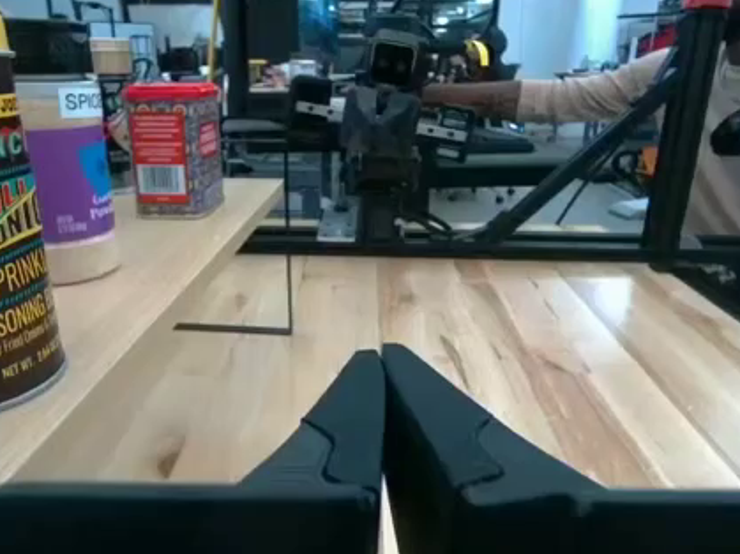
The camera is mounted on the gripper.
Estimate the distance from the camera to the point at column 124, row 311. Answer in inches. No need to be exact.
9 in from the camera.
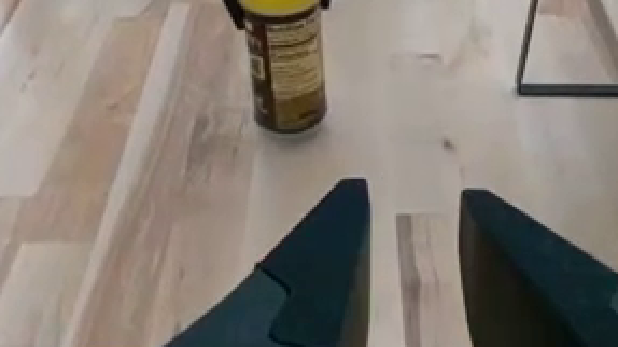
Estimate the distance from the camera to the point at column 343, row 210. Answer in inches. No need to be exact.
4 in from the camera.
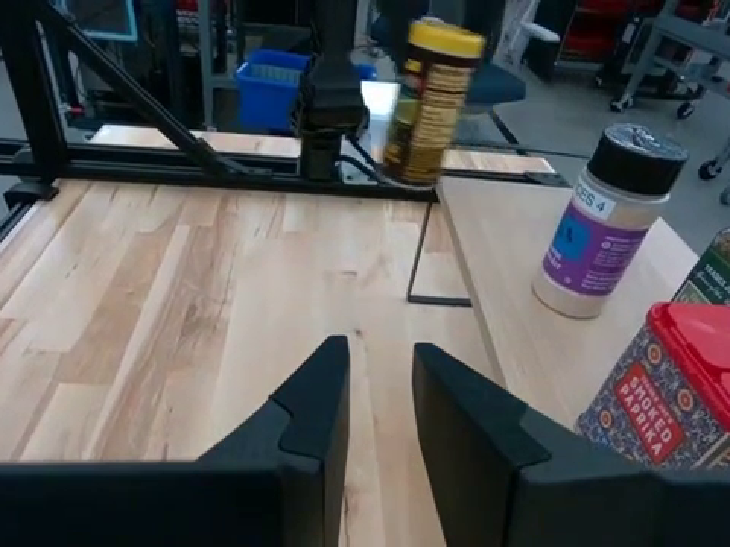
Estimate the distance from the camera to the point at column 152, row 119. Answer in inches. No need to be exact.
24 in from the camera.
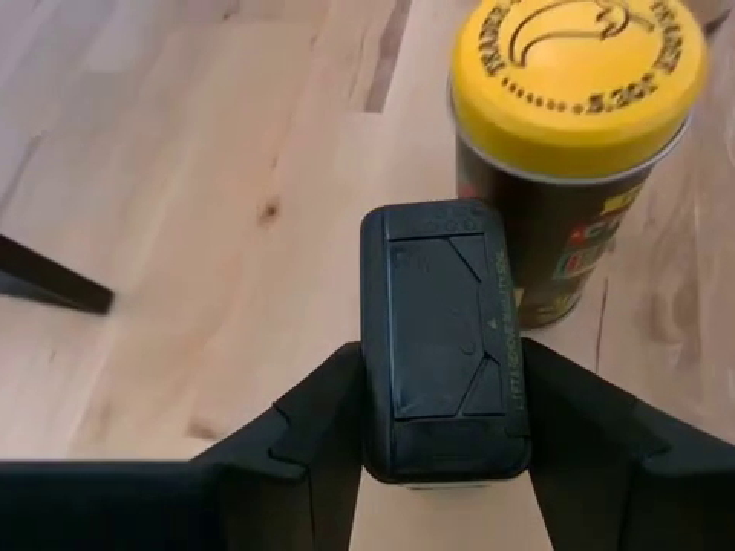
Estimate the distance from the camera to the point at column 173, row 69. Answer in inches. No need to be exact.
10 in from the camera.
